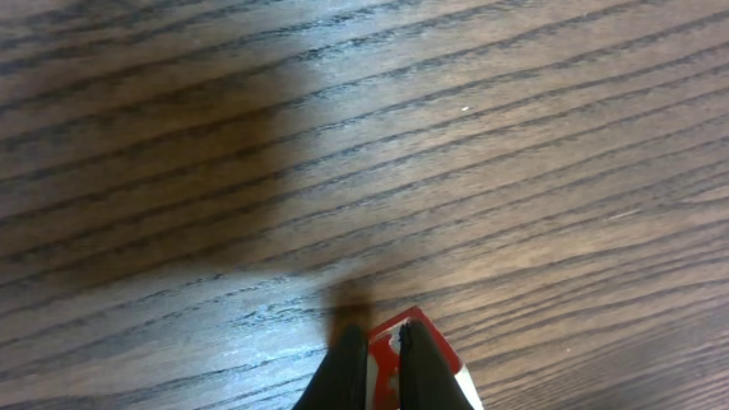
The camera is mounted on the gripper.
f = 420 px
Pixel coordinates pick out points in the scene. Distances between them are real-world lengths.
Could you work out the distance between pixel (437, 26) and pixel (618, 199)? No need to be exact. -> ~9 centimetres
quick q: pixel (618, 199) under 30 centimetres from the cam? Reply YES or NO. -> YES
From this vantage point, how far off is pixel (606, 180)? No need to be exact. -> ~13 centimetres
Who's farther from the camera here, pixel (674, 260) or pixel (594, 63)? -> pixel (674, 260)
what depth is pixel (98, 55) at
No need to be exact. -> ~8 centimetres
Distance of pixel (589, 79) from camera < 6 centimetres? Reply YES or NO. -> NO
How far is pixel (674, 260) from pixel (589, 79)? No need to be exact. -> ~8 centimetres
